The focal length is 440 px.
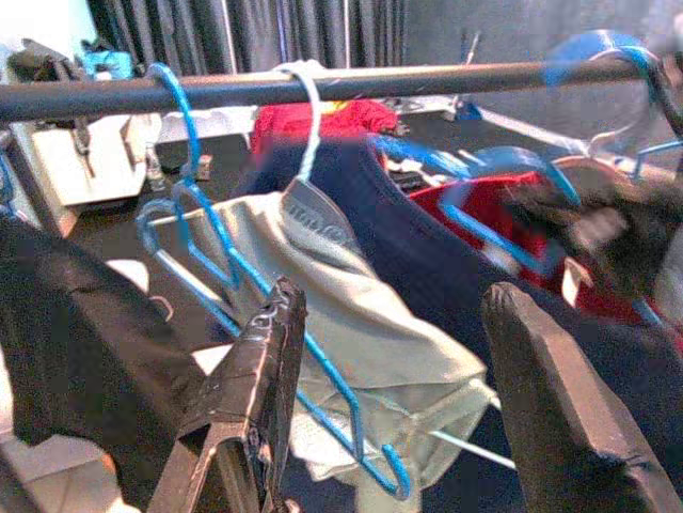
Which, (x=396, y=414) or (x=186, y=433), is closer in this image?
(x=186, y=433)

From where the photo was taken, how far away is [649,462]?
0.197ft

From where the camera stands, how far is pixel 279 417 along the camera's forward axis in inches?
3.10

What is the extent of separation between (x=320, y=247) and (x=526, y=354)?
0.560ft

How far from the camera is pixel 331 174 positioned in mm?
268

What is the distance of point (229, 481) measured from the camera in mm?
63

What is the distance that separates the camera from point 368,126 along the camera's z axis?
1495 millimetres

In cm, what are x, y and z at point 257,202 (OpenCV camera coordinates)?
(-5.2, -3.2, 26.5)

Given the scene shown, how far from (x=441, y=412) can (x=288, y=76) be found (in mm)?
208

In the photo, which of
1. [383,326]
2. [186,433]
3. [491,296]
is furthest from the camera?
[383,326]

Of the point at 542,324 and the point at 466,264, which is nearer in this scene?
the point at 542,324

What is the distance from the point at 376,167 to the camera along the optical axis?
0.26 metres

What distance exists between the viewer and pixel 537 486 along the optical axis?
0.244 ft

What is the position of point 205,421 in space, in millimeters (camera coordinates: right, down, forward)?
(-21, 26, 67)

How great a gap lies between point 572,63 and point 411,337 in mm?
197

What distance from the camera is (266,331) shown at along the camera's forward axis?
0.08m

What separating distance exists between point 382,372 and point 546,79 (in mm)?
206
